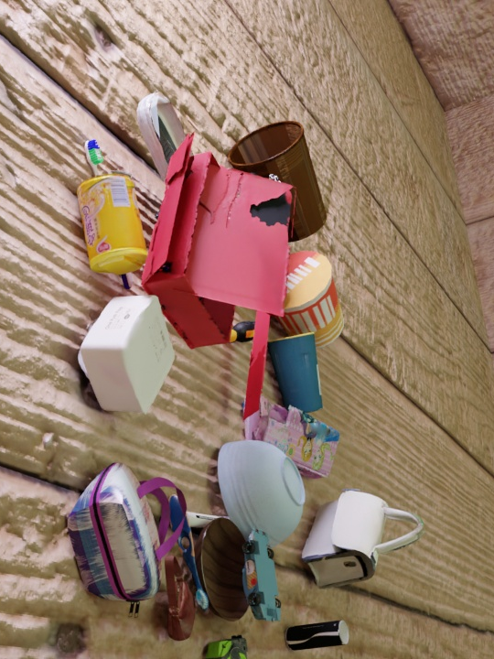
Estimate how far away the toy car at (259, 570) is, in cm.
101.2
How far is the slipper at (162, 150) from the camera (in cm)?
111.3
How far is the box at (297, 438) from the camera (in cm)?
126.1
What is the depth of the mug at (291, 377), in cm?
132.0
